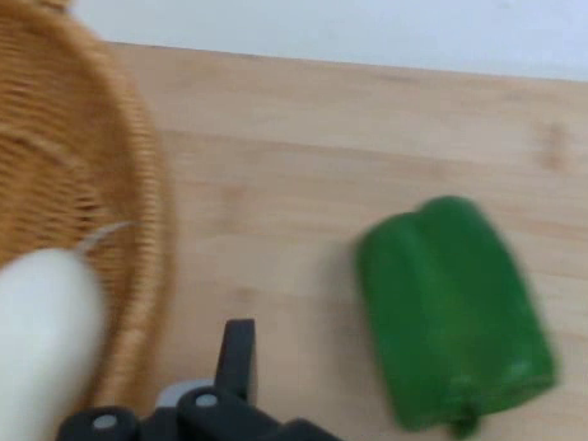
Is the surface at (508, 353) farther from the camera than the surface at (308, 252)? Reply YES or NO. NO.
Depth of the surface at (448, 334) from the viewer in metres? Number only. 0.261
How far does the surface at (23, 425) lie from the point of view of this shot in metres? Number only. 0.281
